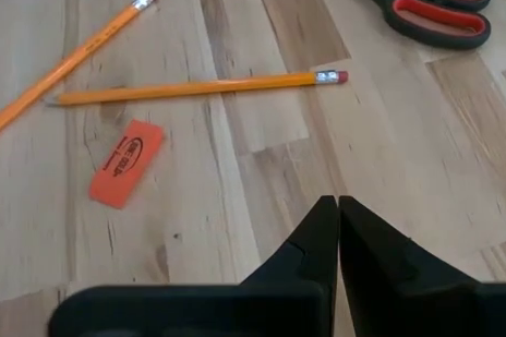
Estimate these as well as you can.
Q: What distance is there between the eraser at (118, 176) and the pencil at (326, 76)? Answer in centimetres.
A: About 13.1 cm, straight-line.
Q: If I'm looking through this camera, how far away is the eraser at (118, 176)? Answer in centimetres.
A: It's about 19.0 cm away.
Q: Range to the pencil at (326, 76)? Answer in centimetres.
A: The camera is 21.6 cm from the pencil at (326, 76).
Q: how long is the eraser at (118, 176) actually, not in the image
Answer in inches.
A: 1.9 in, roughly.
